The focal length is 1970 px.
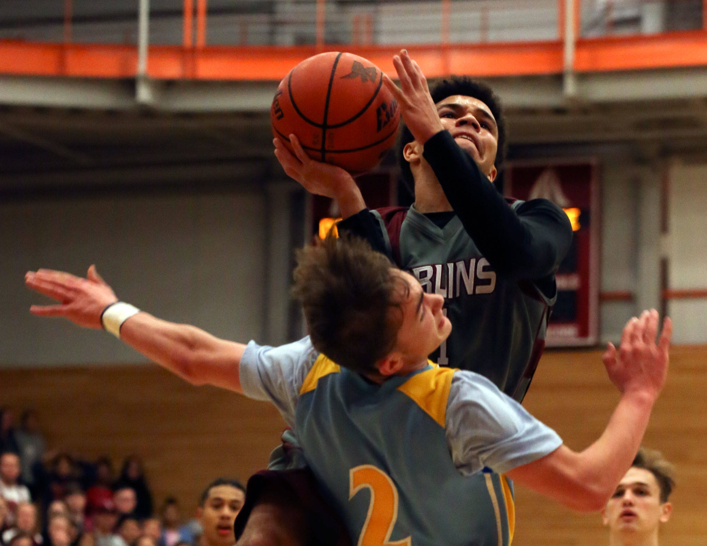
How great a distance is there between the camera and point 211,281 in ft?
81.7

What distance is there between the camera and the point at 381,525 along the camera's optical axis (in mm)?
4676

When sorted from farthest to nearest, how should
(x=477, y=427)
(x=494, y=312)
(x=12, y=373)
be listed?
(x=12, y=373), (x=494, y=312), (x=477, y=427)

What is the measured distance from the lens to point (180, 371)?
506 cm

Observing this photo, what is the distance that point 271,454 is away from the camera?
5376mm

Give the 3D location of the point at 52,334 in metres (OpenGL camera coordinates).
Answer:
(-3.92, -0.80, -25.60)

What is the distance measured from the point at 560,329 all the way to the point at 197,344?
16757 millimetres

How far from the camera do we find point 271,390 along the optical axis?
505cm

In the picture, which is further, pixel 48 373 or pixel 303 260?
pixel 48 373

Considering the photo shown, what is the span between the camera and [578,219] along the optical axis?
2187 centimetres

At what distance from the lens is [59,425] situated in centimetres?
2483

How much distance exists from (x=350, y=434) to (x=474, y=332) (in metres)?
0.87

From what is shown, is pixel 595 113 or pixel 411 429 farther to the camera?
pixel 595 113

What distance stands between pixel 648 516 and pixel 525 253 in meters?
4.96

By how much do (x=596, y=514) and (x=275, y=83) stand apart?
5.84 m

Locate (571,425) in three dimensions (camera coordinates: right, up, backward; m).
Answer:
(2.30, -1.61, -20.77)

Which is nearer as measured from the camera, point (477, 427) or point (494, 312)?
point (477, 427)

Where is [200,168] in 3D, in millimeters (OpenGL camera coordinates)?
(-1987, 1348, -25443)

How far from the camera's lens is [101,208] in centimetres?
2601

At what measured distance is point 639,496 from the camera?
9.88 m

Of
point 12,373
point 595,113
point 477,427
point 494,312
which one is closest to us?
point 477,427

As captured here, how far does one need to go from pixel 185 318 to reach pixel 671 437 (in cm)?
726

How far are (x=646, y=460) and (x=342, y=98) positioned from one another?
4978 millimetres
